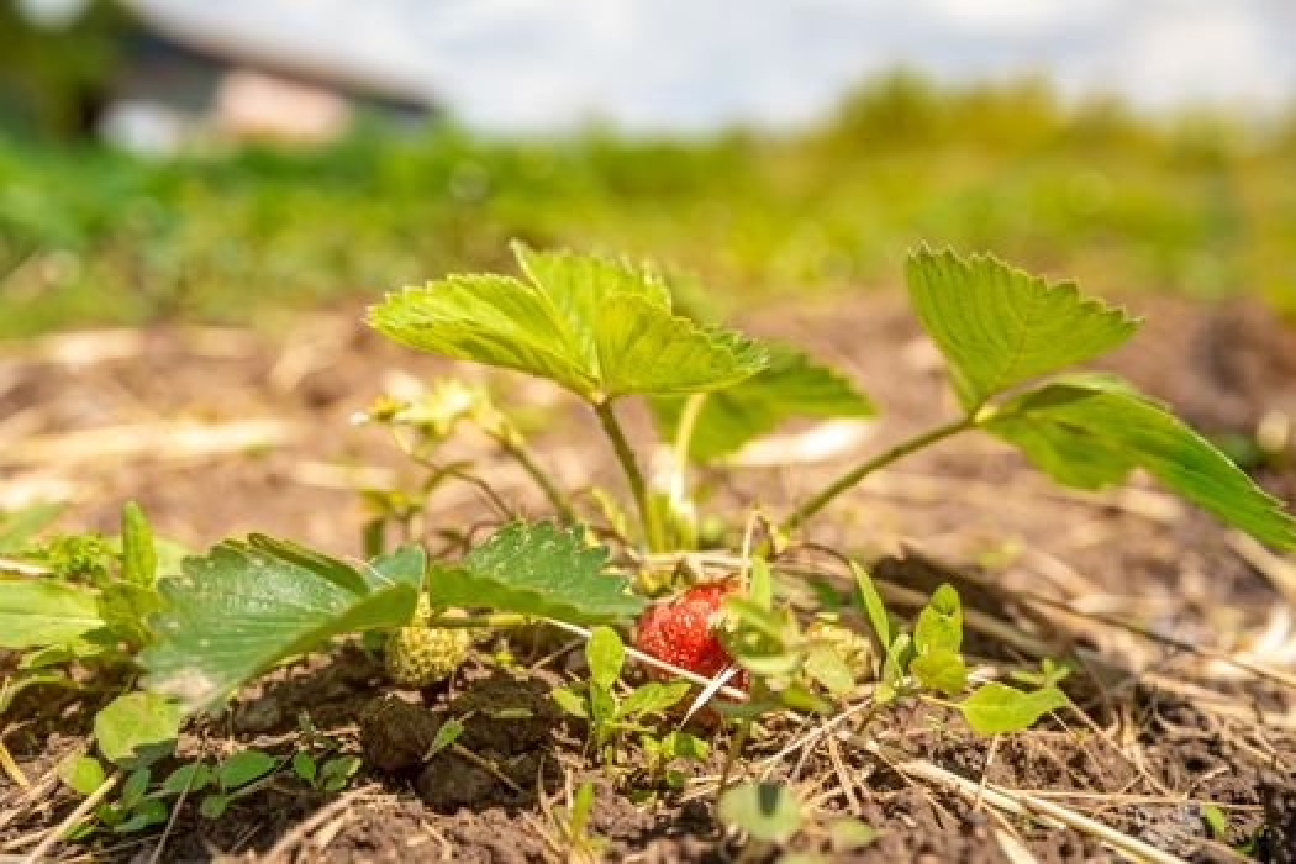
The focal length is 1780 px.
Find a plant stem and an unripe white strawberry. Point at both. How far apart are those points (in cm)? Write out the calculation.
Plant stem: pixel (872, 467), depth ≈ 45.2 cm
Unripe white strawberry: pixel (425, 650), depth ≈ 41.4 cm
Offset across the image ≈ 11.7 cm
Depth offset = 45.2 − 41.4 = 3.8 cm
Total distance = √(offset across the image² + depth offset²) = √(11.7² + 3.8²) = 12.3 cm
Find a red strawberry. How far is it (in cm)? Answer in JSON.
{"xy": [687, 630], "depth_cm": 40.4}
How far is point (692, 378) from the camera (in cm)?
40.1
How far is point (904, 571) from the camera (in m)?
0.480
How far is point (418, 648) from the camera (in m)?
0.413
